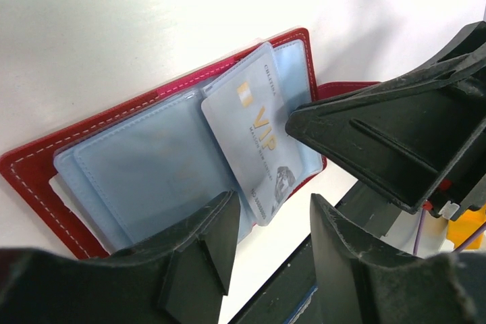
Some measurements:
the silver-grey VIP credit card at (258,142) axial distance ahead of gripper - 32 millimeters
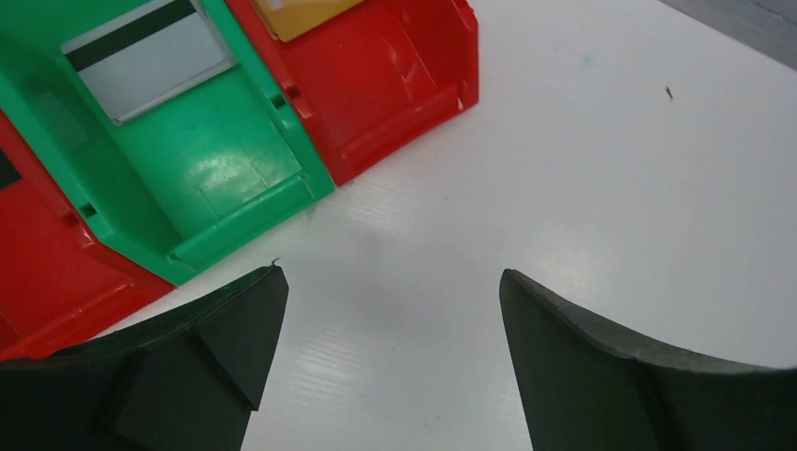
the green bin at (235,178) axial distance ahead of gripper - 129 millimeters
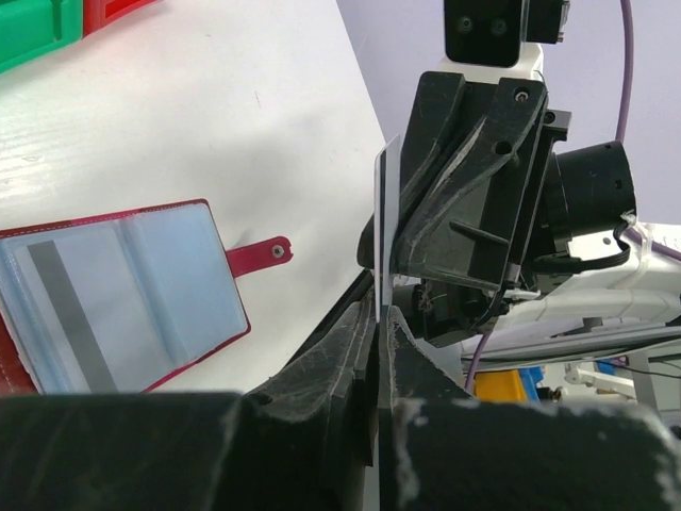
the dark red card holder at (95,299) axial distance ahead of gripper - 51 millimeters
